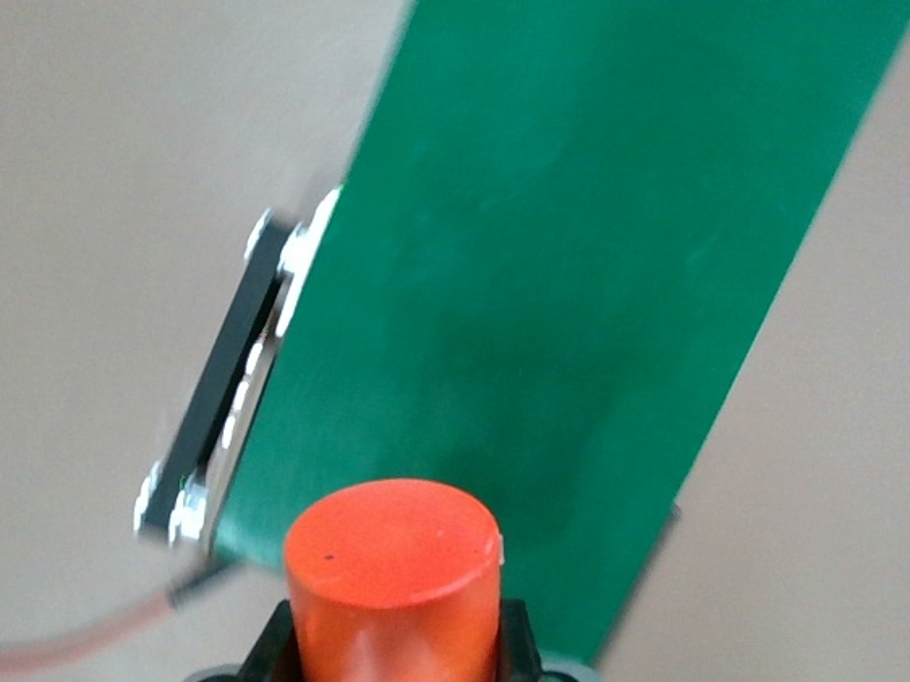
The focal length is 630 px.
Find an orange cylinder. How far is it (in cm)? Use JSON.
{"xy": [392, 601], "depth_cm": 11.4}
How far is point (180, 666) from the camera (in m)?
0.304
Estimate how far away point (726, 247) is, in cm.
20.5
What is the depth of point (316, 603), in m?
0.118
